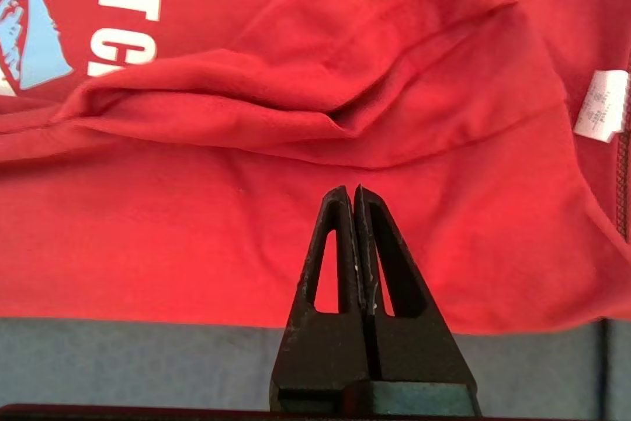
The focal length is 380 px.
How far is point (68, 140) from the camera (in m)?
0.135
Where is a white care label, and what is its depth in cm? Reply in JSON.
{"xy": [599, 106], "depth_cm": 15.5}
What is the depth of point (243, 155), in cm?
15.3
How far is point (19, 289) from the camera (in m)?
0.151
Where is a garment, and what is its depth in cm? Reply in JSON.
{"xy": [235, 245], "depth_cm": 15.3}
